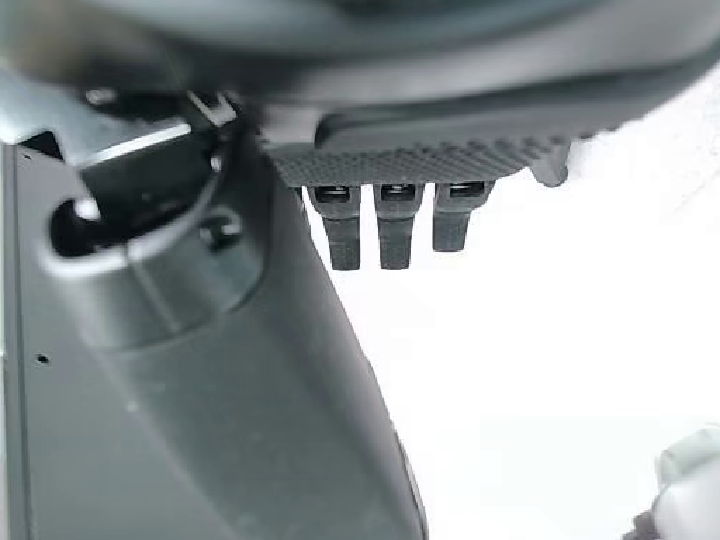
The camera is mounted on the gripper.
- Point x=303, y=377 — depth?
- About 63 mm
- Point x=414, y=172 — depth?
- About 85 mm
- Point x=303, y=21 — depth?
- About 49 mm
- Point x=554, y=144 — depth?
- About 71 mm
- Point x=422, y=180 — depth?
- About 89 mm
- Point x=76, y=228 — depth?
- About 54 mm
